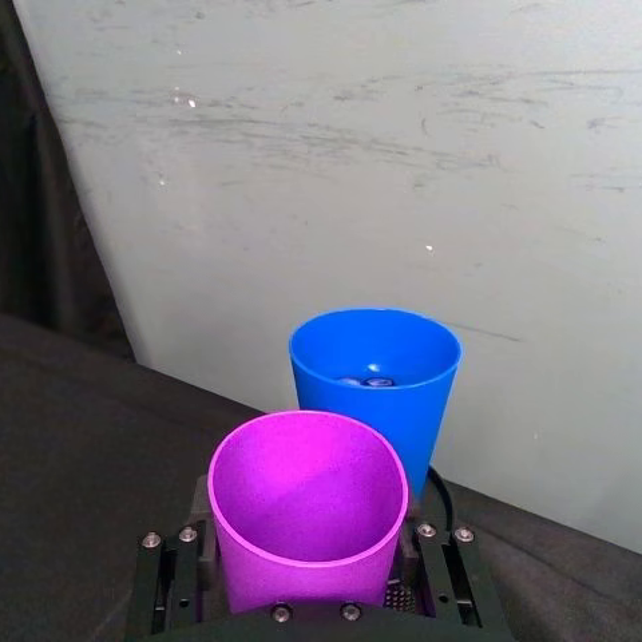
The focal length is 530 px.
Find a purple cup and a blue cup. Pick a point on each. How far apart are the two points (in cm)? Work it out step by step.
Purple cup: at (308, 487), depth: about 16.3 cm
Blue cup: at (376, 367), depth: about 24.5 cm
Difference across the image: about 4.9 cm
Depth difference = 24.5 - 16.3 = 8.2 cm
Distance = sqrt(difference across the image^2 + depth difference^2) = sqrt(4.9^2 + 8.2^2) = 9.6 cm
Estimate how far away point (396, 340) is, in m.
0.238
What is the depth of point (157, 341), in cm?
99.8
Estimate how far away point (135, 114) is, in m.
0.741
